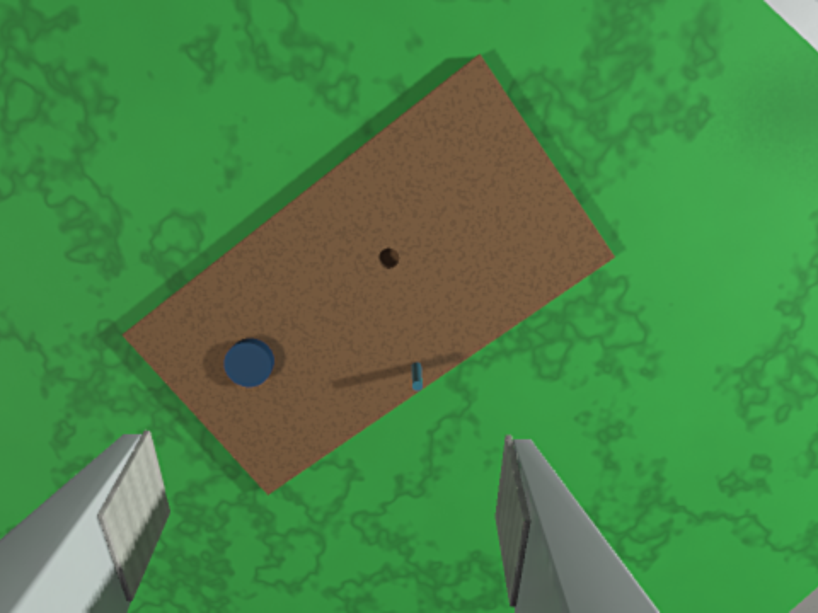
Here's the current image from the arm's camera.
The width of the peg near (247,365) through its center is 2.2 cm.
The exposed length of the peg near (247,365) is 0.7 cm.
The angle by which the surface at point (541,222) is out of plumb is 90°.
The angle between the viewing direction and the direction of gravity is 16°.
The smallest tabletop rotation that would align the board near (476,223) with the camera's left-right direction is 37°.
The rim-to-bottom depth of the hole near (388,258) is 0.7 cm.
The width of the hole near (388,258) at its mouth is 0.9 cm.
